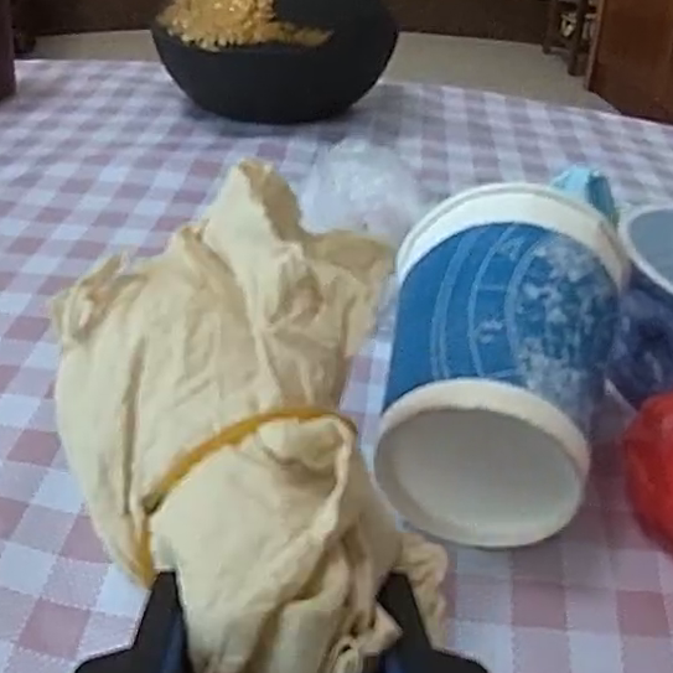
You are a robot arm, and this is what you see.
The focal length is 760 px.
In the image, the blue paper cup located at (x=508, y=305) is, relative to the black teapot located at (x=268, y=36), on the right.
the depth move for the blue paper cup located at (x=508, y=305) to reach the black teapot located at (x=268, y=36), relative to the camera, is farther
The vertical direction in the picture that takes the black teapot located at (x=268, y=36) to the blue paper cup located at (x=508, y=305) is down.
